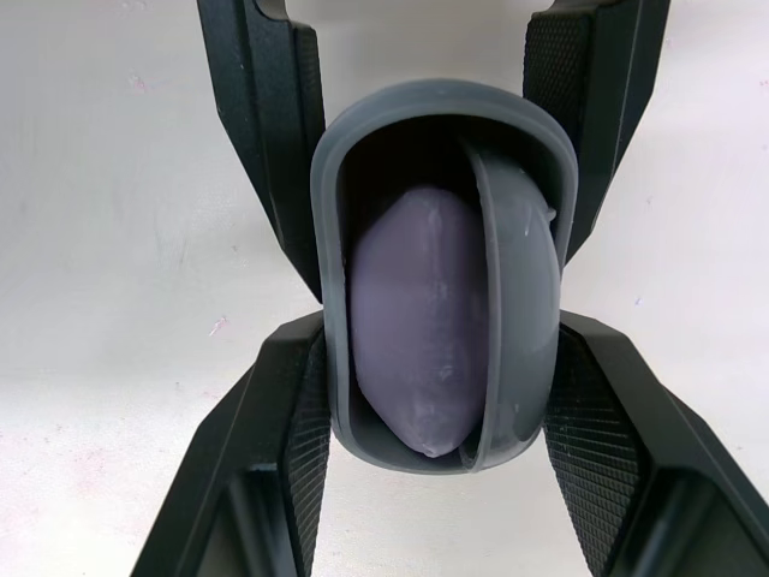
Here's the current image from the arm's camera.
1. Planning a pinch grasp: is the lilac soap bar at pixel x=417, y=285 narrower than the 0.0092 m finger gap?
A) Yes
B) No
B)
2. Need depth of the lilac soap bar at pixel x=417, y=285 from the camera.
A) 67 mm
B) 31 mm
A)
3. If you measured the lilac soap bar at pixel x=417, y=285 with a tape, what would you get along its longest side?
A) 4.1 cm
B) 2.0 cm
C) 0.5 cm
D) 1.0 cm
A)
